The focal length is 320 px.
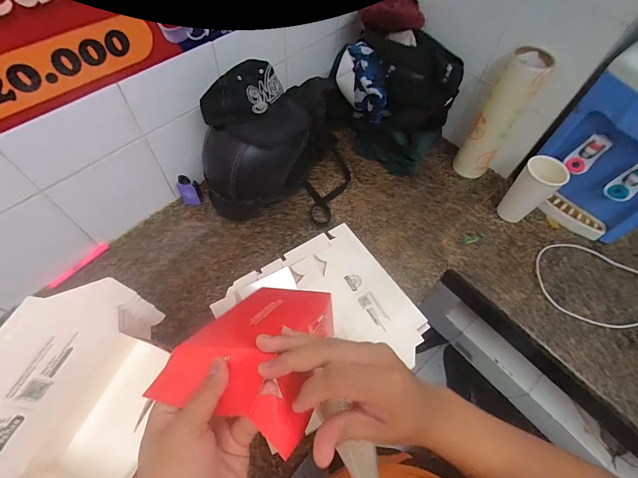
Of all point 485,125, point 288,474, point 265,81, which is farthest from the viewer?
point 485,125

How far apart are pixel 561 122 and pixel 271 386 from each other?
84.6cm

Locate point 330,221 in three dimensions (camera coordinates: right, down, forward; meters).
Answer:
(0.028, -0.042, 0.789)

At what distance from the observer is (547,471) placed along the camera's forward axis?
12.22 inches

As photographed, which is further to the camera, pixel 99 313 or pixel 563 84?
pixel 563 84

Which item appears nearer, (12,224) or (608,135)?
(12,224)

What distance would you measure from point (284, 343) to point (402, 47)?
79.4 cm

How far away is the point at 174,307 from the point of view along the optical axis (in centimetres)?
66.9

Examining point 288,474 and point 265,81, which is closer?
point 288,474

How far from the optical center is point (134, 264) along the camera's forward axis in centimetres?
70.2

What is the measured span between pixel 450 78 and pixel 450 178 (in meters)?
0.248

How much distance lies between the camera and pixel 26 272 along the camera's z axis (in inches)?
24.47

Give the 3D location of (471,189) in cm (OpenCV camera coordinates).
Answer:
(40.2, -13.0, 85.2)

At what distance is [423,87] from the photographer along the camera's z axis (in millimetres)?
777

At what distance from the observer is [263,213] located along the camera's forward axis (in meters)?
0.790

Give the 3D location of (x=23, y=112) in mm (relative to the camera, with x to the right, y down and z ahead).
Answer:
(-438, -188, 478)

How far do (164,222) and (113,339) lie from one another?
1.236ft

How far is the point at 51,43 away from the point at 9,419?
48.6 cm

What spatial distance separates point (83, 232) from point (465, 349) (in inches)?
38.96

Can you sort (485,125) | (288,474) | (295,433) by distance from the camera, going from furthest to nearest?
(485,125), (288,474), (295,433)

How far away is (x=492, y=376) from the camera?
34.15 inches

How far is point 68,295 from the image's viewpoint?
39.7cm

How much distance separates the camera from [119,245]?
736 millimetres
